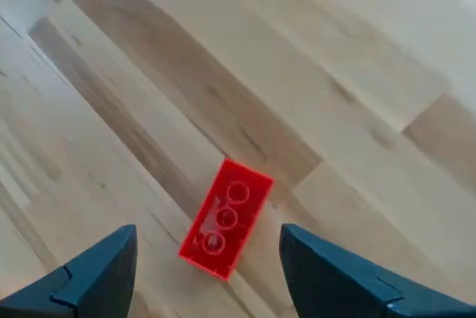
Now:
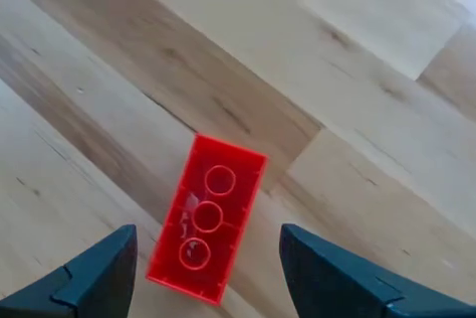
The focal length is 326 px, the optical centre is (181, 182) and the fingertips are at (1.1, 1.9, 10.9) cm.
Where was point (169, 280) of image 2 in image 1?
[194, 259]
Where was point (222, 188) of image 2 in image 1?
[239, 199]
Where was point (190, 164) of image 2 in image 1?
[217, 178]
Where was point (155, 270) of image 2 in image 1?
[184, 250]
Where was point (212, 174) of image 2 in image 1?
[233, 188]
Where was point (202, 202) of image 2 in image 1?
[223, 207]
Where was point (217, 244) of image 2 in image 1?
[231, 238]
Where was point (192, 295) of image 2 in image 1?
[209, 271]
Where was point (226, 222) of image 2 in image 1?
[239, 223]
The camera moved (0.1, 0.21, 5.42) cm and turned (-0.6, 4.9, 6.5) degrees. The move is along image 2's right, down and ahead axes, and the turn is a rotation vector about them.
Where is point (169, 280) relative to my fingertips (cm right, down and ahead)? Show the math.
Same point in image 1: (194, 259)
Lens distortion: small
Corrected for the turn = (194, 259) rotated by (0.6, -4.9, -6.5) degrees = (175, 255)
Disparity in y = 255 - 280 = -25 px
Pixels from centre = 255 - 182 = 73 px
Depth = (focal length × move down - pixels from centre × move ahead) / disparity = (326 × 0.21 - 73 × 5.42) / (-25) = (68.46 - 395.66) / (-25) = -327.2 / (-25) = 13.1 cm
Right of the camera = (x - centre x) × depth / focal length = (169 - 181) × 13.1 / 326 = -0.5 cm
Down from the camera = (y - centre y) × depth / focal length = (280 - 182) × 13.1 / 326 = 3.9 cm
From the fingertips = (right, down, depth) - fingertips = (-0.5, 3.9, 13.1) - (1.1, 1.9, 10.9) = (-1.6, 2.0, 2.2) cm
Would closing now pinch that exact spot? no
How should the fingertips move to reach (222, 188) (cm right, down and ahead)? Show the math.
Same point in image 1: (239, 199)
Lens distortion: small
Corrected for the turn = (239, 199) rotated by (0.6, -4.9, -6.5) degrees = (212, 190)
Disparity in x = 212 - 222 = -10 px
Pixels from centre = 212 - 181 = 31 px
Depth = (focal length × move right - pixels from centre × move ahead) / disparity = (326 × 0.1 - 31 × 5.42) / (-10) = (32.6 - 168.02) / (-10) = -135.42 / (-10) = 13.5 cm
Right of the camera = (x - centre x) × depth / focal length = (222 - 181) × 13.5 / 326 = 1.7 cm
Down from the camera = (y - centre y) × depth / focal length = (188 - 182) × 13.5 / 326 = 0.2 cm
From the fingertips = (right, down, depth) - fingertips = (1.7, 0.2, 13.5) - (1.1, 1.9, 10.9) = (0.6, -1.7, 2.6) cm
Would closing now pinch that exact spot? no
